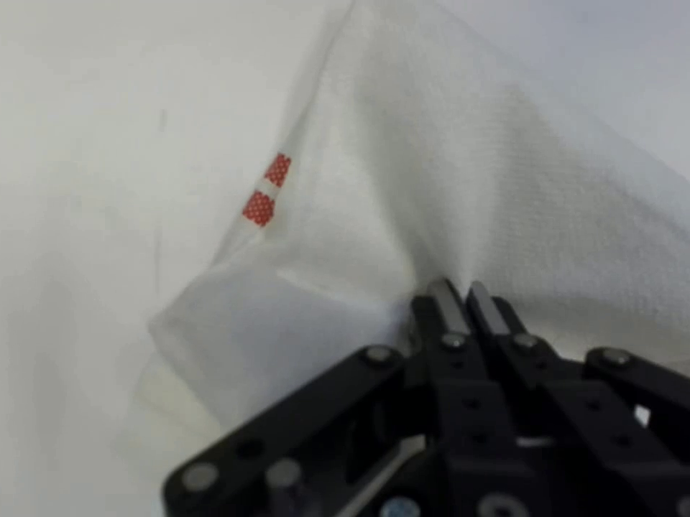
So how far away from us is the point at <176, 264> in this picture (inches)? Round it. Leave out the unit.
7
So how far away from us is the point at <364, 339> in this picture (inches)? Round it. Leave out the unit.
7
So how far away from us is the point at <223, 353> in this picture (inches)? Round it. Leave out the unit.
7
